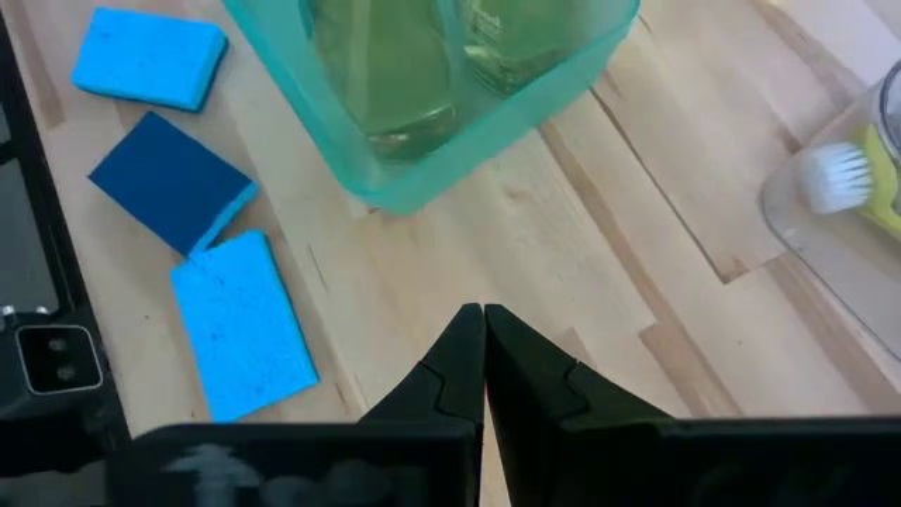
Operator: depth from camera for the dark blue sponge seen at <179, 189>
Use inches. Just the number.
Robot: 11.7
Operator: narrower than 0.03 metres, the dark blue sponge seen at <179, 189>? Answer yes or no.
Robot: No.
